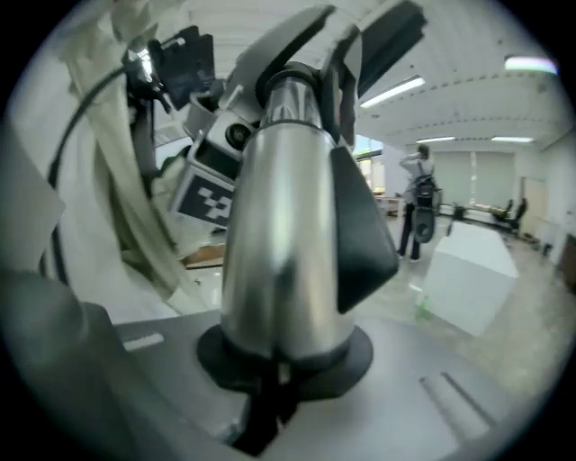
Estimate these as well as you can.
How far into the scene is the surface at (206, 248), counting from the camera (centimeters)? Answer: Approx. 213.9 cm
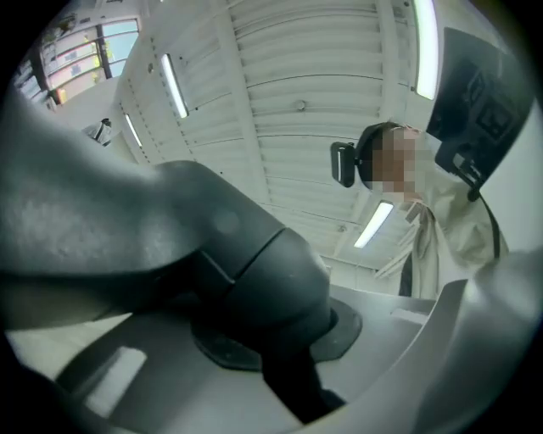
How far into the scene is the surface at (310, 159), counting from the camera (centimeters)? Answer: Approx. 161.6 cm
